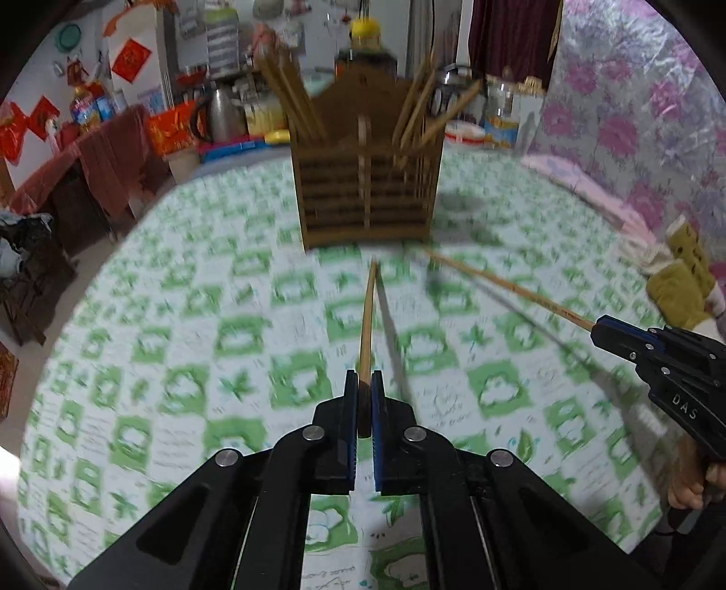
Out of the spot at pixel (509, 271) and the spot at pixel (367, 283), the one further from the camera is the spot at pixel (509, 271).
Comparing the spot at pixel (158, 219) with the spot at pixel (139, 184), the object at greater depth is the spot at pixel (139, 184).
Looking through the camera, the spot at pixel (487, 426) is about 6.5 inches away.
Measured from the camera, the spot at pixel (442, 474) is 2.4 inches away.
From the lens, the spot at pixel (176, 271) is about 10.8 inches away.
